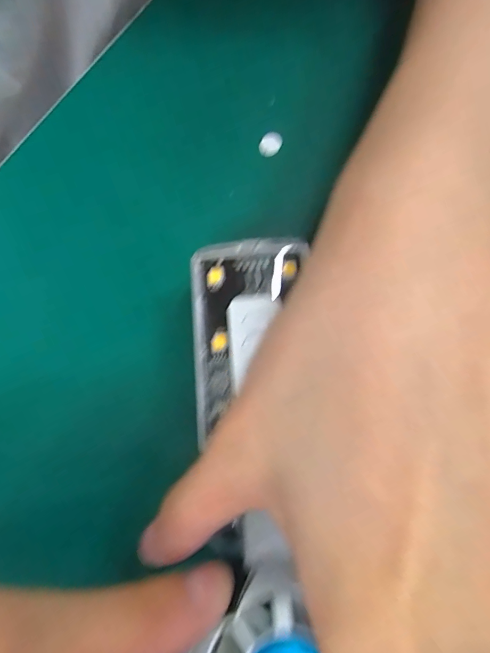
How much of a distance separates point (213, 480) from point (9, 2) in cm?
21.6

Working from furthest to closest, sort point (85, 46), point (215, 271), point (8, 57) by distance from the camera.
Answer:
point (85, 46) → point (8, 57) → point (215, 271)

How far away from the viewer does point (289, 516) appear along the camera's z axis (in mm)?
90

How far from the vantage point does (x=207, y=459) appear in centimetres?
10.9

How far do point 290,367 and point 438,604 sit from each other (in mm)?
52

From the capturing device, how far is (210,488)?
10.7 cm

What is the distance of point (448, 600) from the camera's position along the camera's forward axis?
0.068 meters

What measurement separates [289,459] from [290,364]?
22 millimetres

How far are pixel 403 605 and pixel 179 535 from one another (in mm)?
66

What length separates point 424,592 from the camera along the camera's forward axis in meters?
0.069

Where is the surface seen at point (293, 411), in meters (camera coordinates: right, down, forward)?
(0.011, 0.020, 0.090)

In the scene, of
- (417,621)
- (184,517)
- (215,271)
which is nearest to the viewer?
(417,621)

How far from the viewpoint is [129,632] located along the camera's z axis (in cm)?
9.2

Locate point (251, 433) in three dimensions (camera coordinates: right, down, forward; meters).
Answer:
(0.002, 0.028, 0.100)

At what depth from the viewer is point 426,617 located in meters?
0.068

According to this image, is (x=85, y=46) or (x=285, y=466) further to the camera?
(x=85, y=46)

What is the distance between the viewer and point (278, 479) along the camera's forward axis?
3.65 inches

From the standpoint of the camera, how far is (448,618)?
68 mm

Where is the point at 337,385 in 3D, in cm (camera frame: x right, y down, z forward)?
(2.0, 1.3, 8.6)

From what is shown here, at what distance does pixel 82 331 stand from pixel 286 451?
16.5 centimetres

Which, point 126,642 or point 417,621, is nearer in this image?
point 417,621

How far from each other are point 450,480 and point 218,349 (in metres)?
0.087

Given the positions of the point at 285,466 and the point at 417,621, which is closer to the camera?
the point at 417,621
